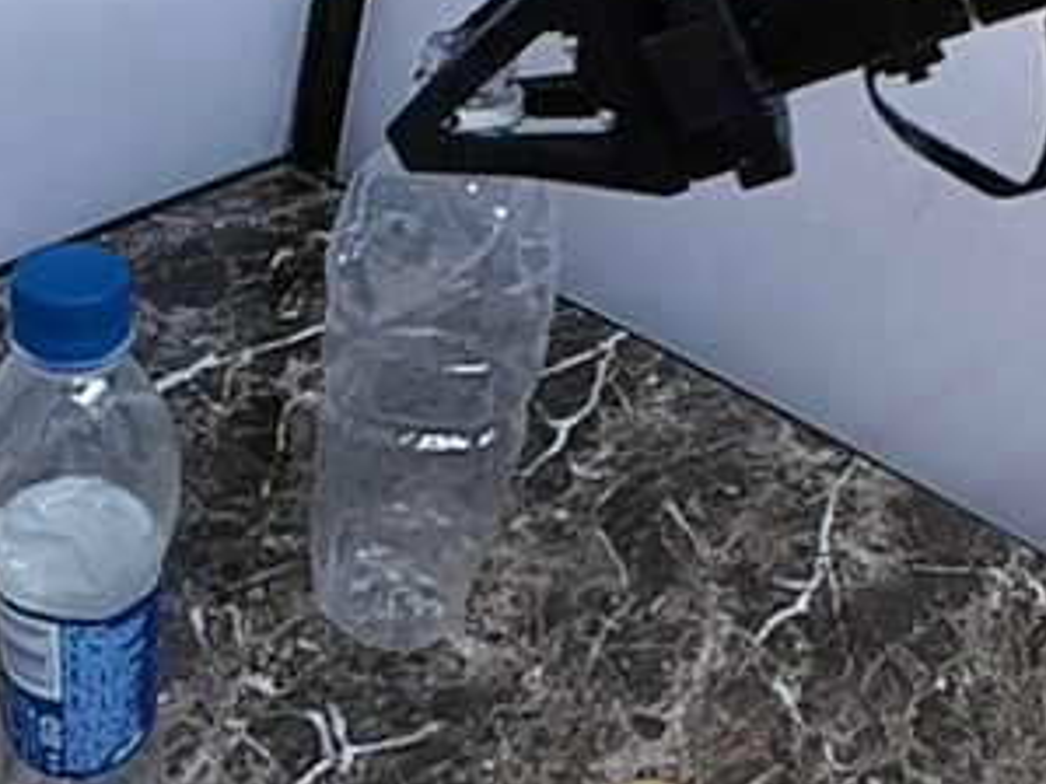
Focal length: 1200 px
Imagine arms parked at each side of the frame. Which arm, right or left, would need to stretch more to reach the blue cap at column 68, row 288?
Right
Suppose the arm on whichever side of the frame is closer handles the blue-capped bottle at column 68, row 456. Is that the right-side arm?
No
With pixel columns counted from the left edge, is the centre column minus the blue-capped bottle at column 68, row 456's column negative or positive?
Positive
